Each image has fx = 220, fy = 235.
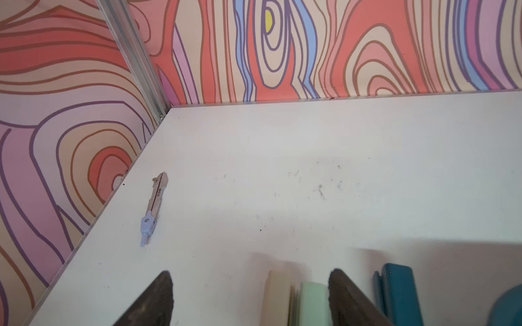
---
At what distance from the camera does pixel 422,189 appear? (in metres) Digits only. 0.275
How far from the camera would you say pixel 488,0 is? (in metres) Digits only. 0.350
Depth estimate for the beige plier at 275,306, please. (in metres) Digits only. 0.175
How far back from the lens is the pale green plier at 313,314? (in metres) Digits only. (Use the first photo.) 0.168
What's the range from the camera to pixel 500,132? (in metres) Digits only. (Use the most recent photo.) 0.325
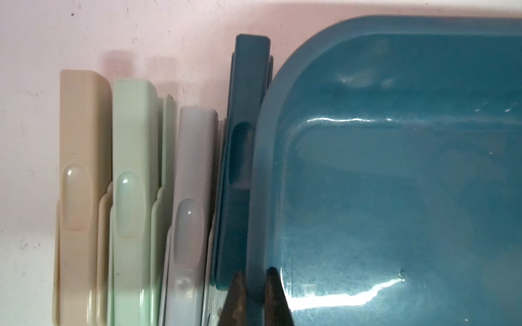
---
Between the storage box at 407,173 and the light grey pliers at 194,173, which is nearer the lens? light grey pliers
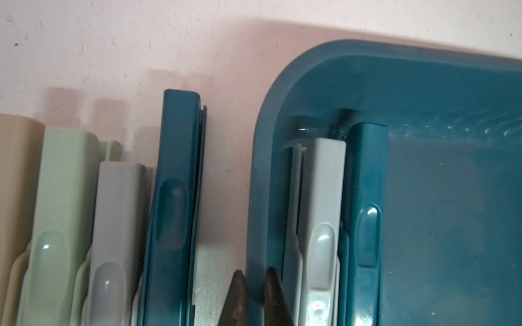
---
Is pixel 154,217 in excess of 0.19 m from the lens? no
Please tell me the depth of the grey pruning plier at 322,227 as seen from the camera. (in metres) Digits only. 0.135
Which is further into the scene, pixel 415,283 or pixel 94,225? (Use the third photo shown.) pixel 415,283
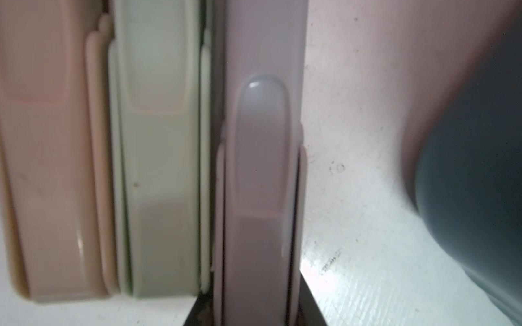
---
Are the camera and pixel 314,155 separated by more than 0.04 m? yes
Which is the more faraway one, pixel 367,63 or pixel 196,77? pixel 367,63
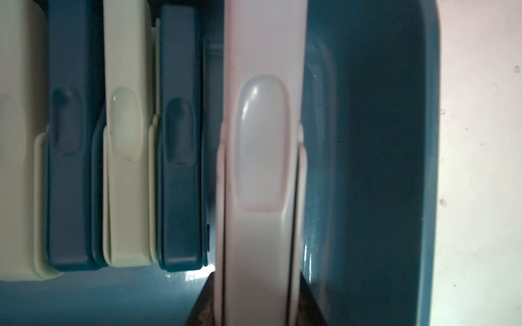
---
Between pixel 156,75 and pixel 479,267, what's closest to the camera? pixel 156,75
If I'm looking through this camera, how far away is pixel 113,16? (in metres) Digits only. 0.108
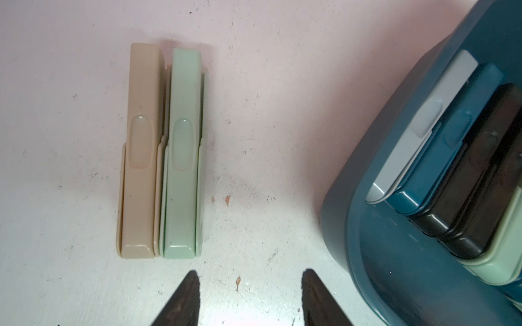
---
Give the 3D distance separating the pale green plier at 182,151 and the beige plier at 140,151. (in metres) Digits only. 0.028
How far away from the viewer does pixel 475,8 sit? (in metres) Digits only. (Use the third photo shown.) 0.221
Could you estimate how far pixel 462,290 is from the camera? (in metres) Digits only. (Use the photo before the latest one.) 0.198
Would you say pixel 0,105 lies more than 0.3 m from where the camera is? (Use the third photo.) no
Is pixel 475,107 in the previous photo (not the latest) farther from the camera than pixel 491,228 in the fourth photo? yes
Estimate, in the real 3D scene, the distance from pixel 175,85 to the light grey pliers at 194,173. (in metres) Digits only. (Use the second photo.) 0.069
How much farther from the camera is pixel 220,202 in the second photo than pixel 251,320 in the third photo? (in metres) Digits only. 0.039
